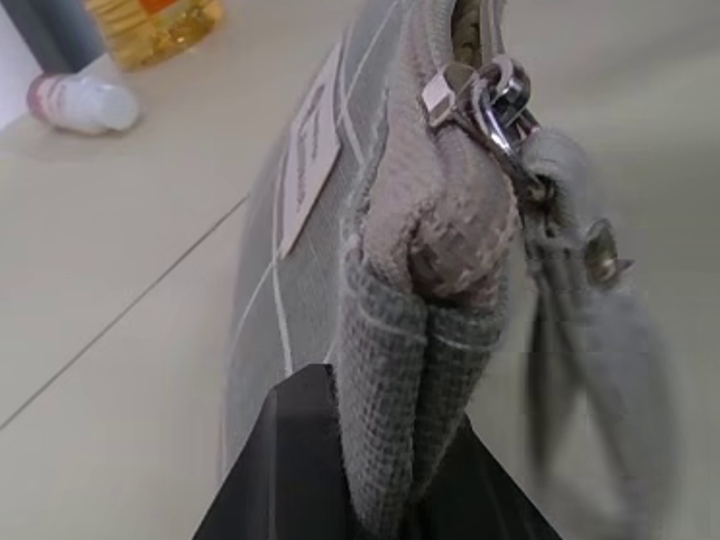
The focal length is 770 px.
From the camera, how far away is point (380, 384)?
6.2cm

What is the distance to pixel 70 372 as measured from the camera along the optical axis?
0.899ft

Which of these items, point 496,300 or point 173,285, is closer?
point 496,300

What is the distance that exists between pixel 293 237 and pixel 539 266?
7.3 cm

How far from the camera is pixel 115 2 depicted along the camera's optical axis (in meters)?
0.551

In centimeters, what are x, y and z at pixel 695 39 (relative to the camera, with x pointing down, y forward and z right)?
(-7.9, 28.3, 11.5)

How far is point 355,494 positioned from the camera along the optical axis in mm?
65

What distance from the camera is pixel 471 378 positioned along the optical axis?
65mm

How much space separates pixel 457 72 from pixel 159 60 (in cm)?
53.4

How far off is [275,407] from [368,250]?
2.0cm

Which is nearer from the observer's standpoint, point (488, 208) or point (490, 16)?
point (488, 208)

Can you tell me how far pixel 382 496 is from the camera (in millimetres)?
64

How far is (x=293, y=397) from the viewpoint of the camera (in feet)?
0.246

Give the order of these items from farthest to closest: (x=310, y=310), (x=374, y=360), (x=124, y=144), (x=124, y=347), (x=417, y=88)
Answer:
1. (x=124, y=144)
2. (x=124, y=347)
3. (x=310, y=310)
4. (x=417, y=88)
5. (x=374, y=360)

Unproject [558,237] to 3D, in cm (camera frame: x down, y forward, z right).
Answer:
(-0.3, 8.5, 2.1)

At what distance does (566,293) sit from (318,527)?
46 mm

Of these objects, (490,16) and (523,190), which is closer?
(523,190)

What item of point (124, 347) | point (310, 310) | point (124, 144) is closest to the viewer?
point (310, 310)

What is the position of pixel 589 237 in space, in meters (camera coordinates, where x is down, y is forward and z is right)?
(-0.003, 0.086, 0.025)

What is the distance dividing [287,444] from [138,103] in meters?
0.493

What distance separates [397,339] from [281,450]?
1.6 centimetres

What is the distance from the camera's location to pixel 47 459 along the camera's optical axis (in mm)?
235

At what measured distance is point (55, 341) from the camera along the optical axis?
0.979ft
